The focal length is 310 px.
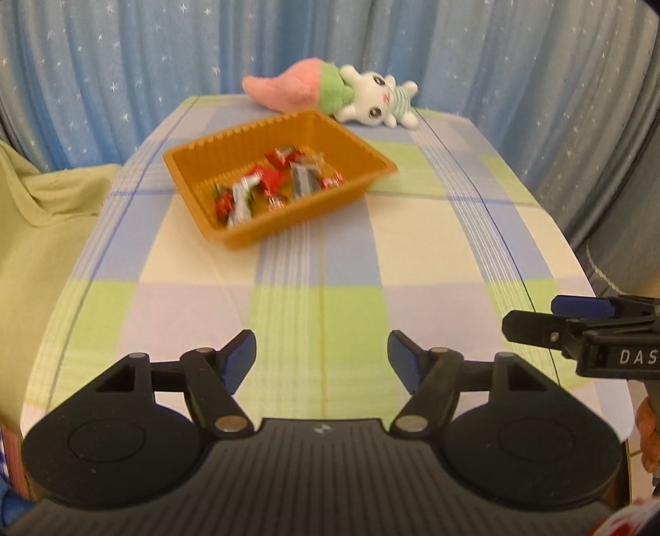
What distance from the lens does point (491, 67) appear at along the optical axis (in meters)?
0.715

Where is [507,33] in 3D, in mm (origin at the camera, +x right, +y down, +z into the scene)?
(562, -696, 610)

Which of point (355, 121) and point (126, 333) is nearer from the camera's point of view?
point (126, 333)

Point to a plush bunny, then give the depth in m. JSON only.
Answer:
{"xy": [373, 101], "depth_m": 0.575}

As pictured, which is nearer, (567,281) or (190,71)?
(567,281)

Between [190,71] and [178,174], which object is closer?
[178,174]

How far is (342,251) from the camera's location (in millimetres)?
390

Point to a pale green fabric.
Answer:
(37, 230)

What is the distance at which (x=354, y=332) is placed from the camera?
31.6 cm

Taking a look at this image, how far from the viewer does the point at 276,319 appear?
0.318 metres

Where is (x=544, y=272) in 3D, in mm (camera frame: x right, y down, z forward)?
(351, 17, 393)

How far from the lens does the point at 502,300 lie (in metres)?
0.357

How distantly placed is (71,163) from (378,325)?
4.077 feet

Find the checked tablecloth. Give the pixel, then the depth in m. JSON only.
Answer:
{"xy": [412, 264], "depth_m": 0.385}

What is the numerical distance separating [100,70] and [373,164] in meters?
0.885

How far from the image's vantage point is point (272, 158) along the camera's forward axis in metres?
0.471

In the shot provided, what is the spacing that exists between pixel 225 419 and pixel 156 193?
1.535 feet

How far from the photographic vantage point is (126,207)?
1.338 ft

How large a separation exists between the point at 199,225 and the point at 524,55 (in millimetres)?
1050

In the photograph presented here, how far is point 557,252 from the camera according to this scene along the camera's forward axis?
425 millimetres
